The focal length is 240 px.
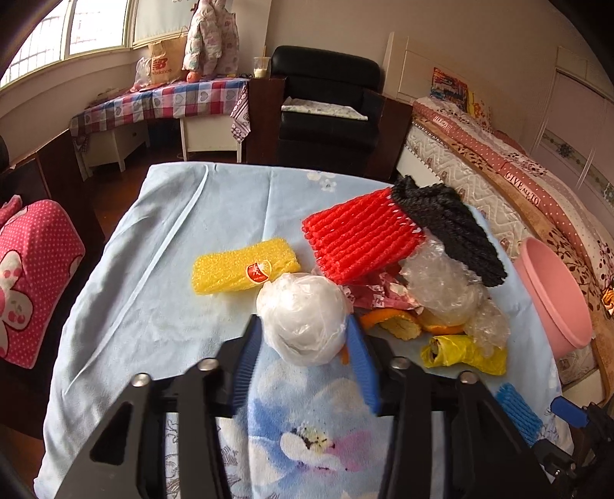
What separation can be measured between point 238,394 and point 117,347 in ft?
0.440

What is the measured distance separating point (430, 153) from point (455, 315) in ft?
3.888

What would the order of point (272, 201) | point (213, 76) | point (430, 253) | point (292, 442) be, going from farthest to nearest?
point (213, 76) → point (272, 201) → point (430, 253) → point (292, 442)

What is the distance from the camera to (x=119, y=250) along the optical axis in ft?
0.581

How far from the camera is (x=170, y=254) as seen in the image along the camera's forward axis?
0.643 feet

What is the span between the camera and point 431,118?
3.326 feet

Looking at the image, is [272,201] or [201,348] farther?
[272,201]

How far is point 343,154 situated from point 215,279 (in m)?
1.294

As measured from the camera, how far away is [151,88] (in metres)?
0.924

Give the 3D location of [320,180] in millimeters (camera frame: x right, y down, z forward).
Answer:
(19, -105, 299)

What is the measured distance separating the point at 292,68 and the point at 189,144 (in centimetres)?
88.3

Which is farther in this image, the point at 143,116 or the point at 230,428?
the point at 143,116

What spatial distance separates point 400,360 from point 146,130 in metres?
2.119

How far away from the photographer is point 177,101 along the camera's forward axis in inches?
37.32

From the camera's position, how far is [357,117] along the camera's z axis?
3.759ft

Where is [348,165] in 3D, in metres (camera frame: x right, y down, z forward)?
(0.256, -0.568, 1.318)

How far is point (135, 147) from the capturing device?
128.4 cm

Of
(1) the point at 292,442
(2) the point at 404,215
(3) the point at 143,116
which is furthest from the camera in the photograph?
(3) the point at 143,116

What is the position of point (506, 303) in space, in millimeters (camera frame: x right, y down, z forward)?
(247, 53, 209)

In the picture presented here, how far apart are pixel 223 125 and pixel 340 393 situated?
1.413 metres

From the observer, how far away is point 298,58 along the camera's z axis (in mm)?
1211

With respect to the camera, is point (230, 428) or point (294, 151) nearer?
point (230, 428)

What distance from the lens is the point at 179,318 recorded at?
158mm
